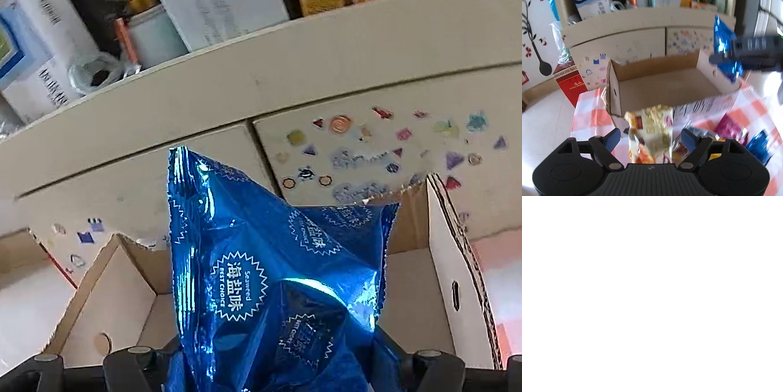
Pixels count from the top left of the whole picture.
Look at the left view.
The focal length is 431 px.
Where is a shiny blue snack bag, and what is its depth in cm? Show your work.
Pixel: (273, 288)
Edge pixels: (173, 296), (384, 298)
Span in pixels = sqrt((384 - 173)^2 + (298 - 296)^2) = 211 px
Physical span: about 6.2 cm
Depth = focal length * physical span / span in pixels = 431 * 6.2 / 211 = 12.7 cm
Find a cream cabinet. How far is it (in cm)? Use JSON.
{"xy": [353, 80], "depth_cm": 27.0}
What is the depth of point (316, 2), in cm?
26.3
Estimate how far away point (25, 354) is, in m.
0.85
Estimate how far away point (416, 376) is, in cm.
9.3
